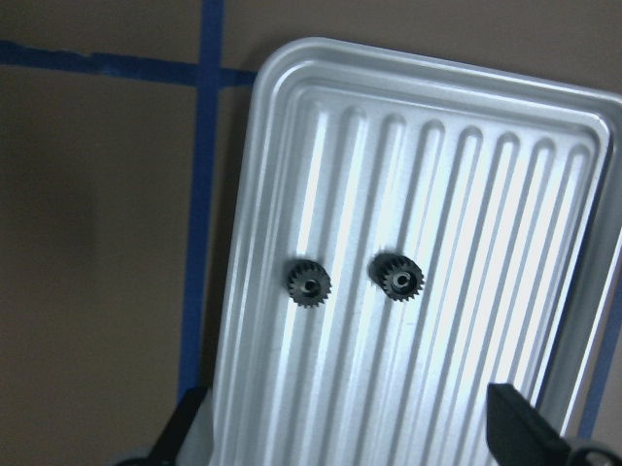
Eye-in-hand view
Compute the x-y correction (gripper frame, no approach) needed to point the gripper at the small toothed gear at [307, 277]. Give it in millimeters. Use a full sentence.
The alignment correction needed for the small toothed gear at [307, 277] in the gripper's own frame is 15 mm left and 29 mm up.

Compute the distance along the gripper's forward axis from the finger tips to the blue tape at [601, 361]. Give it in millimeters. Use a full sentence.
For the fingertips to be even with the blue tape at [601, 361], the arm must advance 102 mm.

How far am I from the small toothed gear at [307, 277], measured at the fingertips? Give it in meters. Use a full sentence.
The separation between the fingertips and the small toothed gear at [307, 277] measures 0.071 m.

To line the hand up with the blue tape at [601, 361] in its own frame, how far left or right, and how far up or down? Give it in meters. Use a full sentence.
Aligning the claw with the blue tape at [601, 361] in the tool frame takes 0.157 m right and 0.029 m down.

